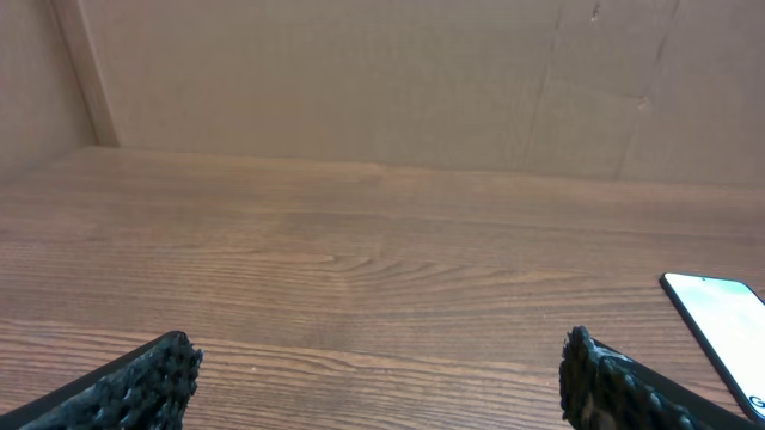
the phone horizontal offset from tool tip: Right by 12 inches
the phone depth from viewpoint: 13 inches
